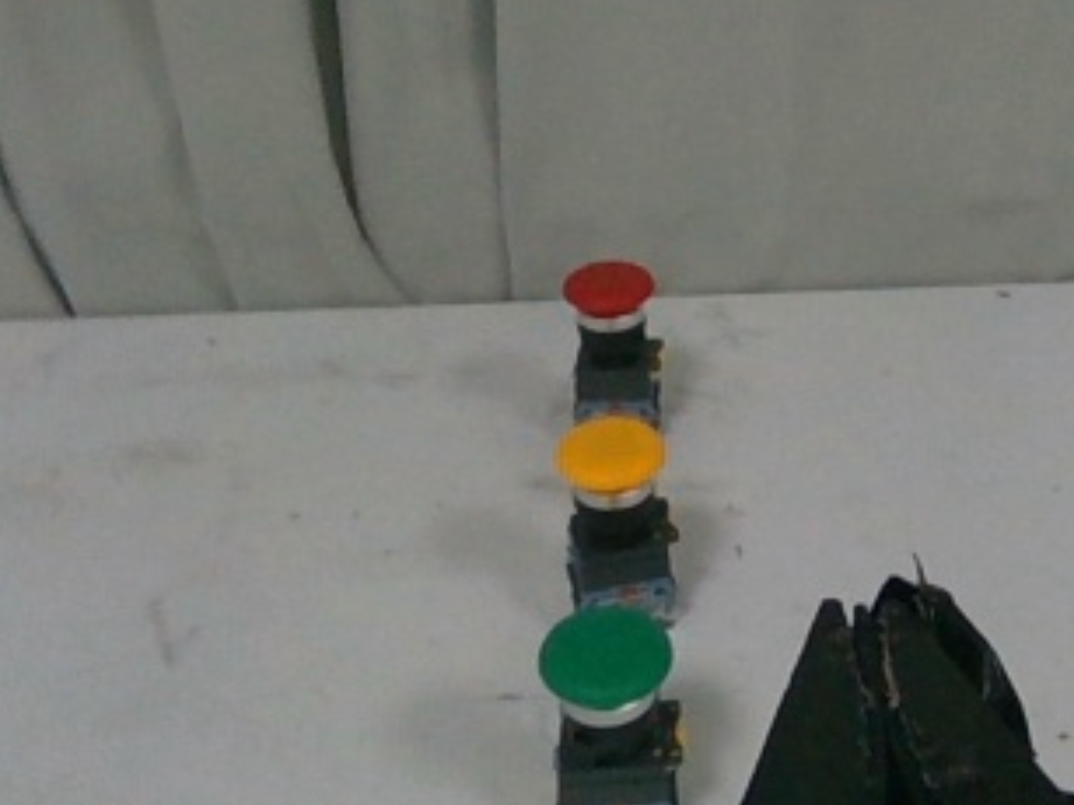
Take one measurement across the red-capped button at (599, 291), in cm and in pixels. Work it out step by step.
True size ≈ 3.6 cm
Edges: (565, 296), (651, 284)
Size in pixels = √((651 - 565)² + (296 - 284)²) = 87 px
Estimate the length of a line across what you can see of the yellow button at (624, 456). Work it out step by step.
True size ≈ 3.6 cm
Edges: (557, 456), (662, 456)
Size in pixels = 662 - 557 = 105 px
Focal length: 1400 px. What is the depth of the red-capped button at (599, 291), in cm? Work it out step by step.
Depth = focal length · true size / size in pixels = 1400 · 3.6 / 87 = 57.9 cm
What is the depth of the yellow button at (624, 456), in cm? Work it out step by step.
Depth = focal length · true size / size in pixels = 1400 · 3.6 / 105 = 48.0 cm
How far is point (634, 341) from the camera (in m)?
0.579
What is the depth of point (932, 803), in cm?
7.8
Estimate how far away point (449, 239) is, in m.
0.682
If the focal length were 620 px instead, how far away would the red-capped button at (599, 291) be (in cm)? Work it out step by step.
Depth = focal length · true size / size in pixels = 620 · 3.6 / 87 = 25.7 cm
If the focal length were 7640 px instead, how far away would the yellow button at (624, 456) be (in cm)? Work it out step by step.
Depth = focal length · true size / size in pixels = 7640 · 3.6 / 105 = 261.9 cm
